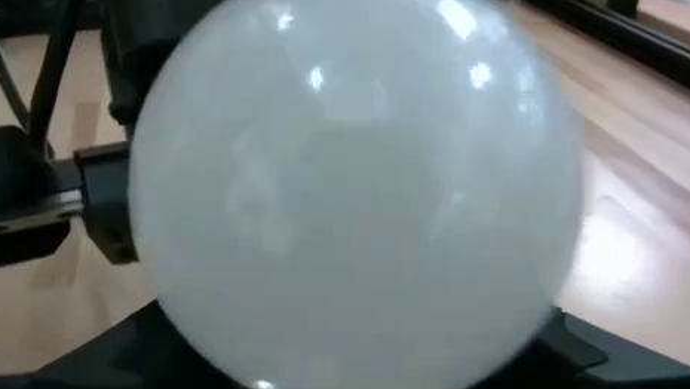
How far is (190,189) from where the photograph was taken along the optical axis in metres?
0.058

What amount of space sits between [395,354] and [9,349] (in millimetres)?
182

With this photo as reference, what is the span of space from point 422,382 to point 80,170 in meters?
0.116

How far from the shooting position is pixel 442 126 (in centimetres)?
5.8

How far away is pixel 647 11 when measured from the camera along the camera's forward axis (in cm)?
49.5

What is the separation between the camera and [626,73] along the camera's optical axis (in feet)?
1.309

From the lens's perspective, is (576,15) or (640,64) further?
(576,15)

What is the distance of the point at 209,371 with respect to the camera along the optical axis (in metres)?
0.080

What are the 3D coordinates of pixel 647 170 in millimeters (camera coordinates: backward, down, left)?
(-299, -14, -175)

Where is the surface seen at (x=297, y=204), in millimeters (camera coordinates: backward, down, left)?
(-57, 1, 6)

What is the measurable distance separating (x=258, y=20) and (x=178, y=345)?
4.5cm

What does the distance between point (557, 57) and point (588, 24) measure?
74 millimetres

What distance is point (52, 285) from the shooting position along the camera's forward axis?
0.199m

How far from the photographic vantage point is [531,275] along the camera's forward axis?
62 mm

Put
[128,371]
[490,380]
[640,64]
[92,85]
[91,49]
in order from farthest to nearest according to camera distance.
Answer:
[640,64] > [91,49] > [92,85] > [490,380] > [128,371]

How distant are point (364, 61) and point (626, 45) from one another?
1.474ft

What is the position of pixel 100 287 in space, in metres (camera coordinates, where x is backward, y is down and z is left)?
(-0.200, 0.041, 0.107)

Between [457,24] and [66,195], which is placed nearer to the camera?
[457,24]

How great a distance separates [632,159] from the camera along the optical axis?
1.005 ft

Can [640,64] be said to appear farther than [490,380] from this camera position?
Yes

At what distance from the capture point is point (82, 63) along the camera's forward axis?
1.190 ft

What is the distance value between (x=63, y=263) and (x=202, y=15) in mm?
162

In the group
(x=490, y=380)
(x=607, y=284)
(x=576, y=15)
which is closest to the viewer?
(x=490, y=380)
